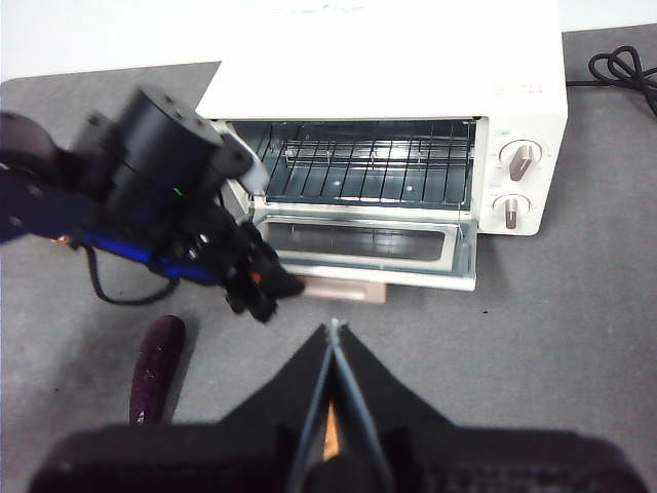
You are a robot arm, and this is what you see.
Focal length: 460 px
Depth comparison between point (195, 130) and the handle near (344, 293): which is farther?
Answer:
The handle near (344, 293).
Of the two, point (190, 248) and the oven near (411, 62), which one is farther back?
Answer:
The oven near (411, 62).
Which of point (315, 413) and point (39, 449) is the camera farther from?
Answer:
Point (39, 449).
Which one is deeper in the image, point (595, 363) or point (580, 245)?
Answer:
Point (580, 245).
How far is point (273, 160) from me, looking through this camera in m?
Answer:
0.63 meters.
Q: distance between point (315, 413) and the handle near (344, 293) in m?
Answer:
0.44 meters.
